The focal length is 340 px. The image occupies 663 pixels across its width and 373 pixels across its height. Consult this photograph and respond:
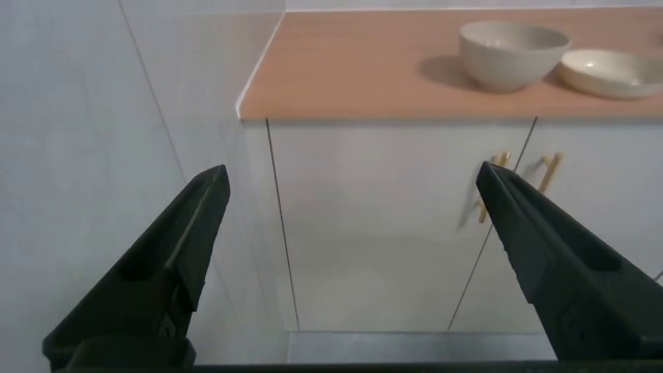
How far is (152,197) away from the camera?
264mm

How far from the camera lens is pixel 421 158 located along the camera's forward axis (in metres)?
0.518

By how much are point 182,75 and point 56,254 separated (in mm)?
194

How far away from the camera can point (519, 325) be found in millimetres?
902

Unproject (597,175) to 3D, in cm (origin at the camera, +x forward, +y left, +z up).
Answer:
(55.0, -44.0, 2.4)

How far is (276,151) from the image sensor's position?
0.501m

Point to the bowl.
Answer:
(515, 54)

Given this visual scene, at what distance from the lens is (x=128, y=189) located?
0.234 metres

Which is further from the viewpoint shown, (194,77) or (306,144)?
(306,144)

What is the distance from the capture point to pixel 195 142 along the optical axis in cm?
33.3

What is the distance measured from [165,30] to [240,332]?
0.396 metres

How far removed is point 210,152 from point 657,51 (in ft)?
2.816

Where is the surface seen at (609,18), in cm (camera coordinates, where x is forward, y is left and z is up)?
(85.3, -71.3, 44.0)

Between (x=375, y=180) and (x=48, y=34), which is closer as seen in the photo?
(x=48, y=34)

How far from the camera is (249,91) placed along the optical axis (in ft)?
1.557

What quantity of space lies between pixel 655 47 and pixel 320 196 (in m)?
0.753

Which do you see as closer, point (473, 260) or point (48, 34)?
point (48, 34)

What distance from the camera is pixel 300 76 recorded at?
51.5cm
